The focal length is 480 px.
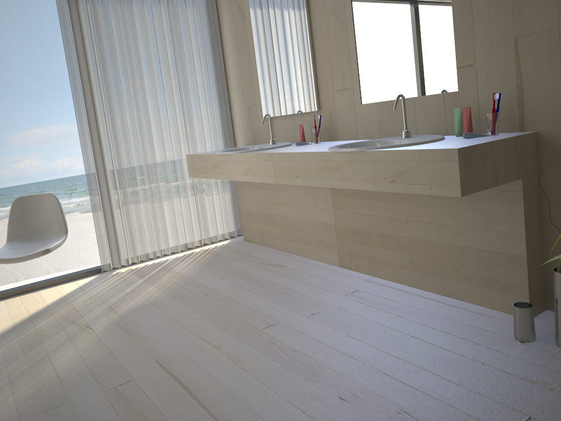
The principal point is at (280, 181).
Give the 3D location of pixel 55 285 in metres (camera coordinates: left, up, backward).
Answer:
(1.57, -0.73, -3.39)

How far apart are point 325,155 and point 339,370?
98 centimetres

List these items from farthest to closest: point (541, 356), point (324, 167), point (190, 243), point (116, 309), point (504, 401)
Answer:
point (190, 243) > point (116, 309) > point (324, 167) > point (541, 356) > point (504, 401)

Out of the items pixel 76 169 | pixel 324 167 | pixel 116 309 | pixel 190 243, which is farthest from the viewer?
pixel 76 169

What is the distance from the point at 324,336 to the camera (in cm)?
210

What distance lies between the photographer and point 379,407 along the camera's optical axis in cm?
156

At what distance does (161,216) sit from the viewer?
3.71 m

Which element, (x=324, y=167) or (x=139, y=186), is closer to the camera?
(x=324, y=167)

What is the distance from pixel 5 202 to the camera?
12167 mm

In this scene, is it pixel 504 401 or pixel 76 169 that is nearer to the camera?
pixel 504 401

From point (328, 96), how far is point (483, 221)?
129 cm

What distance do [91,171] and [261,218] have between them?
1269 mm

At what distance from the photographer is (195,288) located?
295cm

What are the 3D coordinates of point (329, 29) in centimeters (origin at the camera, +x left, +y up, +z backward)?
(-30, 92, -293)

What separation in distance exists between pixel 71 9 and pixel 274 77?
4.81 feet

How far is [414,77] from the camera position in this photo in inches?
97.6

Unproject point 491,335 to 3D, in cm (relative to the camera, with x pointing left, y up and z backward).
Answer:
(-84, -62, -194)

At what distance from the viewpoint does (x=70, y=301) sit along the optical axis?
3004 millimetres

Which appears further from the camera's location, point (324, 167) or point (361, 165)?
point (324, 167)

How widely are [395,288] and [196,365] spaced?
1125mm

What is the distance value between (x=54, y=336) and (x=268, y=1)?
8.08 ft

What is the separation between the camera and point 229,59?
3973 mm

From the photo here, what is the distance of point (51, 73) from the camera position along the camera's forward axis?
12.5 metres
